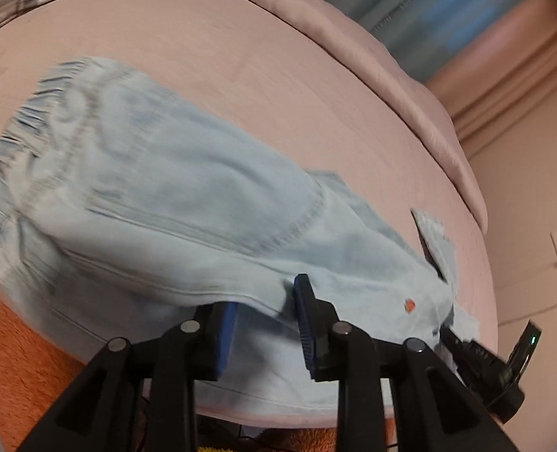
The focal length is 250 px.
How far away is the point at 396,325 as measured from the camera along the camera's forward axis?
0.617 ft

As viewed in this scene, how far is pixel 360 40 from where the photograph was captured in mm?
720

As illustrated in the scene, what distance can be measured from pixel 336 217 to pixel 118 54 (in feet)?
0.842

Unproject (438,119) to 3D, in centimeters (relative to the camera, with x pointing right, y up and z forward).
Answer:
(73.2, 47.5, 86.8)

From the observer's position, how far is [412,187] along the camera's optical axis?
40.7cm

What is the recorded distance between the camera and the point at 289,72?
12.72 inches

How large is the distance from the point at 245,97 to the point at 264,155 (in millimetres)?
113

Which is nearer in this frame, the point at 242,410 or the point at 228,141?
the point at 242,410

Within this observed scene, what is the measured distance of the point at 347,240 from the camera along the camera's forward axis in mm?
173

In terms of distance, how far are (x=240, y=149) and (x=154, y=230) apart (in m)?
0.077

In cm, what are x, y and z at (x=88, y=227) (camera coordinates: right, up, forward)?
(-9.1, -0.2, 9.3)

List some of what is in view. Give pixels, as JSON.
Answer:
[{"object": "elasticated waistband", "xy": [27, 117]}]

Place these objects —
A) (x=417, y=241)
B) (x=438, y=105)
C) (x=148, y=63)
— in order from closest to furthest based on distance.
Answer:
(x=148, y=63), (x=417, y=241), (x=438, y=105)

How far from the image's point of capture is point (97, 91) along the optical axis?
11.8cm

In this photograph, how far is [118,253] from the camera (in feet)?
0.312

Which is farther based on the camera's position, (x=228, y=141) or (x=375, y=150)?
(x=375, y=150)

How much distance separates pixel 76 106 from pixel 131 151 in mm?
64

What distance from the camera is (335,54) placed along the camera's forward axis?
52.0 cm
